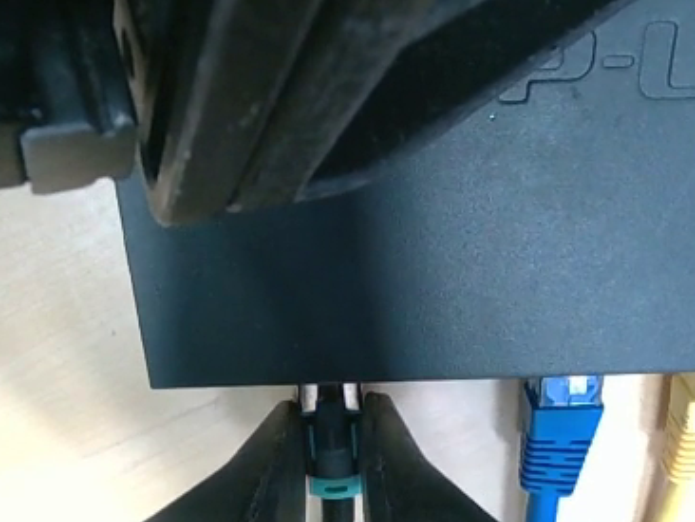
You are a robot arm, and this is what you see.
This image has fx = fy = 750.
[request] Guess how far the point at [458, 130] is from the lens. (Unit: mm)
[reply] Somewhere near 112 millimetres.
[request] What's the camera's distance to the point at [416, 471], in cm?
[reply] Estimated at 10.1 centimetres.
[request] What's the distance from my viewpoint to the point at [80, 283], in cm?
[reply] The point at [80, 283] sits about 14.2 centimetres away.
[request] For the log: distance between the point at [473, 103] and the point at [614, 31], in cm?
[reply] Looks like 4.4 centimetres.
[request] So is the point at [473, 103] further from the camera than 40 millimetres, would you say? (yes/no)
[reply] yes
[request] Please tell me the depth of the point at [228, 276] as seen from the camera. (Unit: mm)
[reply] Somewhere near 120 millimetres.
